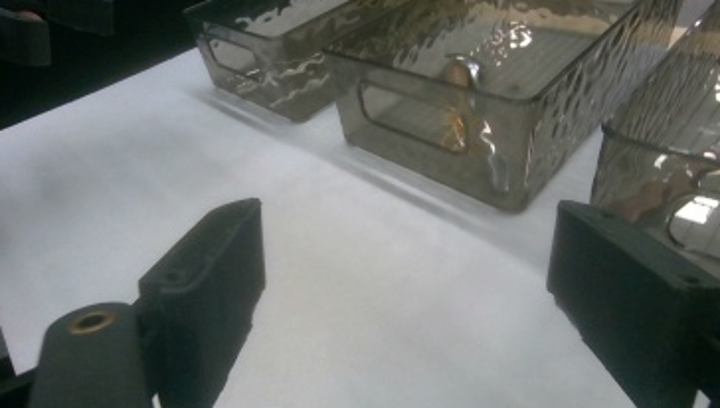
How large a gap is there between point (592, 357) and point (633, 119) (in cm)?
11.4

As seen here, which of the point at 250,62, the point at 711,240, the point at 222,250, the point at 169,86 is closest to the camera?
the point at 222,250

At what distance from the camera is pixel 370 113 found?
11.44 inches

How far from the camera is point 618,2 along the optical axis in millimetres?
373

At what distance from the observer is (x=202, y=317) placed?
67mm

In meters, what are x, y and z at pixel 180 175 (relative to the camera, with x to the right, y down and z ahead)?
(-0.141, -0.023, 0.341)

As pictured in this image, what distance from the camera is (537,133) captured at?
0.713 ft

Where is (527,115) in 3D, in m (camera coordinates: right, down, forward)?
(0.080, -0.042, 0.204)

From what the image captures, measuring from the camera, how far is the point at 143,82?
49.5cm

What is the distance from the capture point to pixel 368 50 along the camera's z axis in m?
0.321

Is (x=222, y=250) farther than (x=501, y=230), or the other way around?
(x=501, y=230)

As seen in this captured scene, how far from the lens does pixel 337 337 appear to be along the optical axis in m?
0.213

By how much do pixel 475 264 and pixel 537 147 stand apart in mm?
70

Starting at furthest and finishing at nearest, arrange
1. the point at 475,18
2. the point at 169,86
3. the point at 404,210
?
the point at 169,86
the point at 475,18
the point at 404,210

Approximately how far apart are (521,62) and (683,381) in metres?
0.365

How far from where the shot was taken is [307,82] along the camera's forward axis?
1.168 feet

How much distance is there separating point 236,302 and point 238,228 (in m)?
0.014

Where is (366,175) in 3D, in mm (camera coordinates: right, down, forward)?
(5, -20, 303)

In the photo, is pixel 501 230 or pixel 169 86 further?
pixel 169 86

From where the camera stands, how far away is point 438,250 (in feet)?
0.794

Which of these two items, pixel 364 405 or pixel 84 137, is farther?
pixel 84 137

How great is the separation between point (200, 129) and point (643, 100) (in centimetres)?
33.9

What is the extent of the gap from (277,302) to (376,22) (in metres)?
0.212
